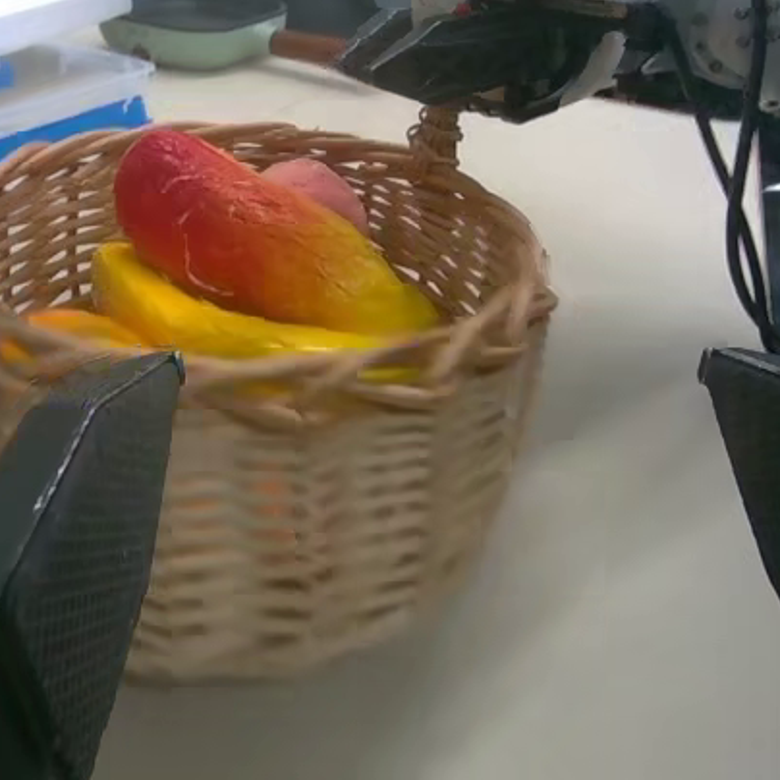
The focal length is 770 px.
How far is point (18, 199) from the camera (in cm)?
25.7
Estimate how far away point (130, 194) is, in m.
0.25
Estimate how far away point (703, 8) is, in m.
0.30
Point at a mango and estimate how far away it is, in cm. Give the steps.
Position in the image: (234, 238)
Edge pixels: (240, 312), (303, 195)
Size in the image = √((303 - 240)² + (312 - 195)²) = 133 px
Actual size ≈ 4.4 cm
Distance = focal length · actual size / size in the image = 770 · 4.4 / 133 = 25.5 cm
